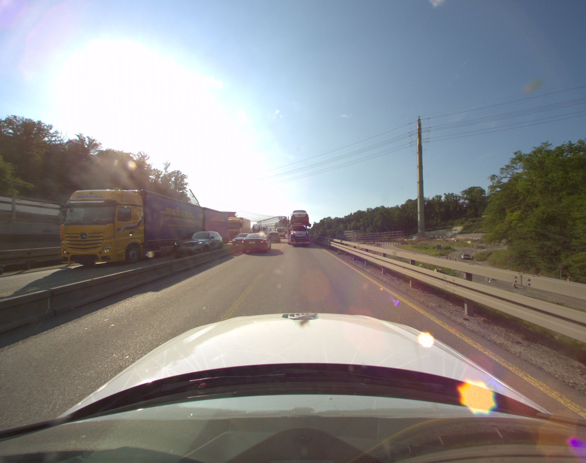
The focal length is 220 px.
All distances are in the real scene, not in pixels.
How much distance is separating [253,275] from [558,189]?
5394 centimetres

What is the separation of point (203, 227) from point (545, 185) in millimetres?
54313

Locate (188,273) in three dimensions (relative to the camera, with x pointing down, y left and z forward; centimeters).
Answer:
(164, 413, 836)

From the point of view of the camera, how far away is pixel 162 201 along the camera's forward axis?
1419cm

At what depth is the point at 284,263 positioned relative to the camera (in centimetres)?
1052

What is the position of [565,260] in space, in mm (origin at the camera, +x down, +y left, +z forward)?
(4128, -37307, 30446)

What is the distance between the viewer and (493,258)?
50529 mm

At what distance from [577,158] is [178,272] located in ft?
210

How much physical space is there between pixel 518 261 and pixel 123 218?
192ft

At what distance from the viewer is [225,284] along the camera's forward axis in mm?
6486

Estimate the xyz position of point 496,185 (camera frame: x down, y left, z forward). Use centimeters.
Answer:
(-1044, -4749, 5220)

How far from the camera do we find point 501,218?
56323 mm

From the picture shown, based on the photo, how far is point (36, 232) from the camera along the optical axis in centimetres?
1467

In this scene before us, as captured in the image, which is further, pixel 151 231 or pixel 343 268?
pixel 151 231

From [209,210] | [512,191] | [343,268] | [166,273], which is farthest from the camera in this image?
[512,191]

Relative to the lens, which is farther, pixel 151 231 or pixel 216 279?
pixel 151 231

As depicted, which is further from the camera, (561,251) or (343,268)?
(561,251)

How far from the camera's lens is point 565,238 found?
3063 centimetres

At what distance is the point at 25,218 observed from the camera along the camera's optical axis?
14.1 meters

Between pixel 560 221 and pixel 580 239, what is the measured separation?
6.97 m

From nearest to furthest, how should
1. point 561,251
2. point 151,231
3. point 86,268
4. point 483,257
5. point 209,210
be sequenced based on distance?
1. point 86,268
2. point 151,231
3. point 209,210
4. point 561,251
5. point 483,257

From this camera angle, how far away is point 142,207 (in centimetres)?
1249

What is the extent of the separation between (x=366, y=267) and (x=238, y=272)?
5.42 m
